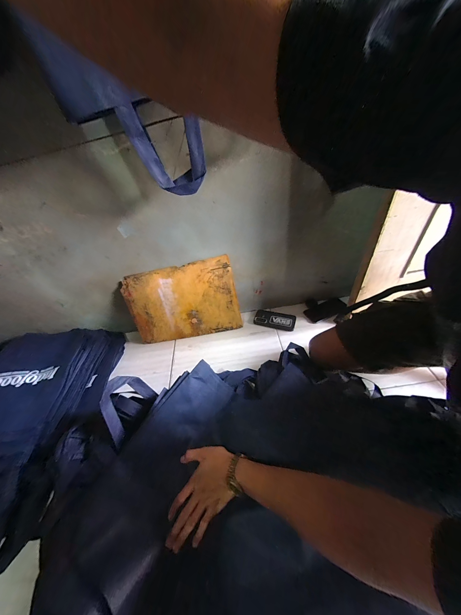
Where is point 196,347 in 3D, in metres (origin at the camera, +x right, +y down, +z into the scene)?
(-0.128, 0.153, 0.801)

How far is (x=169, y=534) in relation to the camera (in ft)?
1.252

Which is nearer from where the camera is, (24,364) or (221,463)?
(221,463)

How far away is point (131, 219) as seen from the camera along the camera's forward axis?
0.605m

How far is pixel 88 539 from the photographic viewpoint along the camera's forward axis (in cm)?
37.0

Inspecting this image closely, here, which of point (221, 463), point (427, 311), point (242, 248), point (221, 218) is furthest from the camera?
point (242, 248)

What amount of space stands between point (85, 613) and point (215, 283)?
0.711 meters

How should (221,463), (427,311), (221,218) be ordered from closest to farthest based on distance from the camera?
(221,463) → (427,311) → (221,218)

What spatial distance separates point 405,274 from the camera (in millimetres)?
630

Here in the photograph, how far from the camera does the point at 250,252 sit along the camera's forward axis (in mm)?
733

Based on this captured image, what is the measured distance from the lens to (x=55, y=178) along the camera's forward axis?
0.509 meters

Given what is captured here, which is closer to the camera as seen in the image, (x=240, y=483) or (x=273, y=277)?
(x=240, y=483)

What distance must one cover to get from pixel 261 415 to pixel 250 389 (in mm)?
85

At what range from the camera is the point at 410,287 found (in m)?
0.517

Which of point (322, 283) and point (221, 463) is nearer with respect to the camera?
point (221, 463)

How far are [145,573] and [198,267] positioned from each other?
68.4cm

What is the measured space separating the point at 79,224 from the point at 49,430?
55.4 centimetres

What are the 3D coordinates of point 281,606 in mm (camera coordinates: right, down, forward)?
(75, 436, 307)

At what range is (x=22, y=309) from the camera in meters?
0.777

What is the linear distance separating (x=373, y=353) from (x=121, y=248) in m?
0.790

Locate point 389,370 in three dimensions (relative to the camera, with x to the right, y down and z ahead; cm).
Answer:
(42.1, 16.7, 55.7)

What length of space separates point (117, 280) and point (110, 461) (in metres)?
0.536

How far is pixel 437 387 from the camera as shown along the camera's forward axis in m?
0.585
